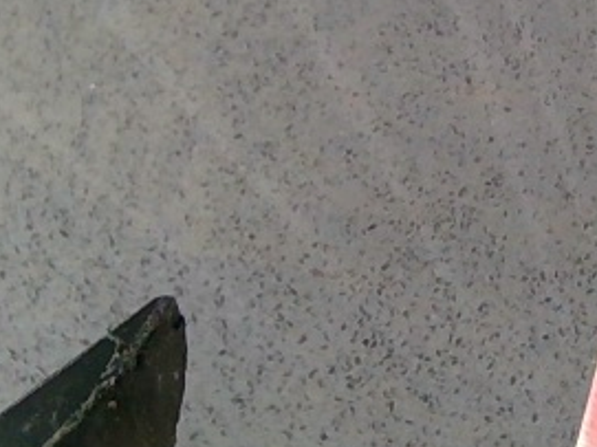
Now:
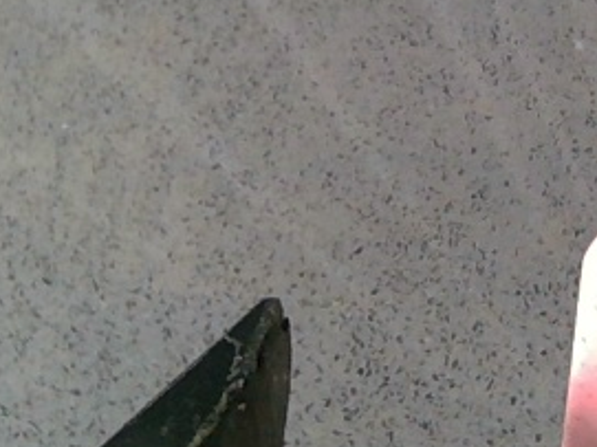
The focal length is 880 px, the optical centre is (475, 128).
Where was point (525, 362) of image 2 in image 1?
[527, 344]
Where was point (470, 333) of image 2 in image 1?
[475, 313]
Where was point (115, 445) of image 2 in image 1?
on the gripper
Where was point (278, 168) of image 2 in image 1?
[299, 142]
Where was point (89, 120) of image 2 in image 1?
[116, 82]
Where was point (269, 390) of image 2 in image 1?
on the gripper
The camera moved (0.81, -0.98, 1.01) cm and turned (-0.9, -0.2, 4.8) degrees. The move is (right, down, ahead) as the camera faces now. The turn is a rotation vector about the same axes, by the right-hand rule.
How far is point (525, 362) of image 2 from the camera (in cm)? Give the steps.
Same point in image 1: (527, 344)
Lens distortion: small
Without the rotation = (527, 344) rotated by (0.9, 0.2, -4.8) degrees = (547, 324)
Disparity in y = 324 - 362 = -38 px
Pixels from centre = 324 - 128 = 196 px
Depth = (focal length * move down - pixels from centre * move ahead) / disparity = (880 * (-0.98) - 196 * 1.01) / (-38) = (-862.4 - 197.96) / (-38) = -1060.36 / (-38) = 27.9 cm
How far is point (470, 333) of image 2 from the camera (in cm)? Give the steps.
Same point in image 1: (475, 313)
Lens distortion: small
Without the rotation = (475, 313) rotated by (0.9, 0.2, -4.8) degrees = (493, 298)
Disparity in y = 298 - 333 = -35 px
Pixels from centre = 298 - 128 = 170 px
Depth = (focal length * move down - pixels from centre * move ahead) / disparity = (880 * (-0.98) - 170 * 1.01) / (-35) = (-862.4 - 171.7) / (-35) = -1034.1 / (-35) = 29.5 cm
